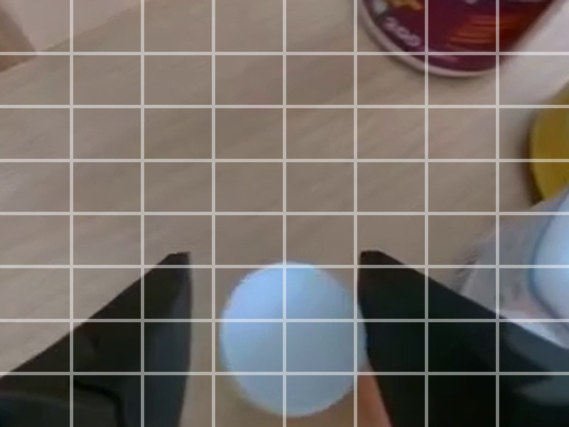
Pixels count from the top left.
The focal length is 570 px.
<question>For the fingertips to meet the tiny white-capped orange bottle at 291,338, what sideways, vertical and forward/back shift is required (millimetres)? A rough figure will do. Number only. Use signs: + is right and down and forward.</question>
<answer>[0, 4, -14]</answer>
